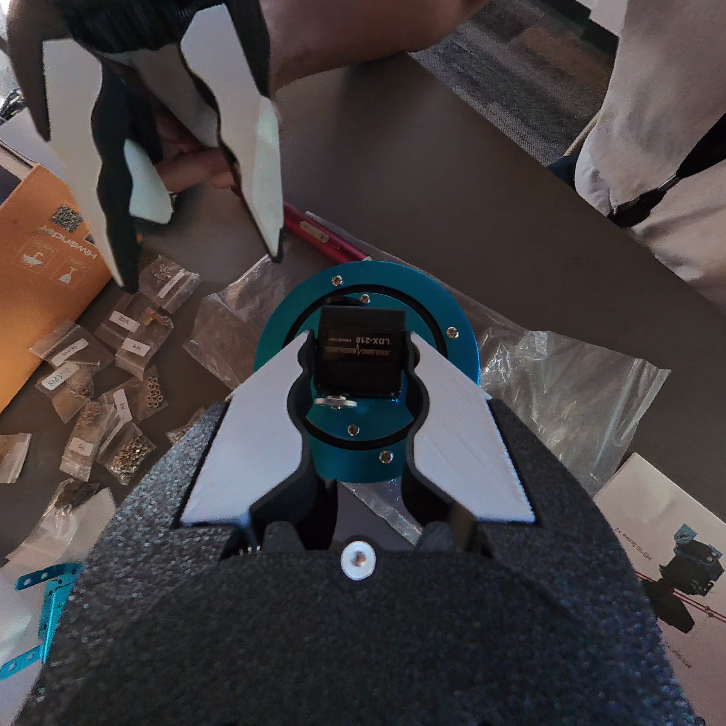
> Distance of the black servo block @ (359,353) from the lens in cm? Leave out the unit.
13.6
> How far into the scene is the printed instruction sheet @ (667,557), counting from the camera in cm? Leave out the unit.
17.9
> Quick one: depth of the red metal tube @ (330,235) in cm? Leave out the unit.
25.5
